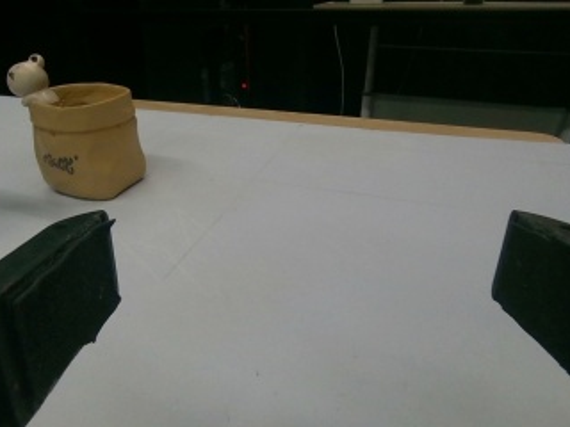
Which of the spot at pixel column 544, row 378 or the spot at pixel column 36, row 397 is the shorter distance from the camera?
Answer: spot at pixel column 36, row 397
What's the z-distance of the spot at pixel column 32, row 262 from the camera, in inches? Number only.
Answer: 2.6
What's the as-the-crow-flies distance from the spot at pixel column 32, row 262 to the spot at pixel column 442, row 399, in inches? Number only.
Answer: 6.3
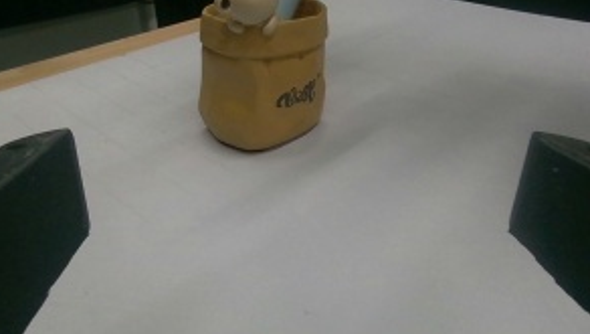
Which of the spot at pixel column 112, row 235 or the spot at pixel column 298, row 154 is the shorter distance from the camera?
Answer: spot at pixel column 112, row 235
What's the z-distance of the spot at pixel column 382, row 171 from the camera, in inches? Number only.
Answer: 10.3
What's the as-the-crow-flies distance from the spot at pixel column 308, row 223 to the spot at pixel column 112, row 235, in inches? Number only.
Answer: 3.8
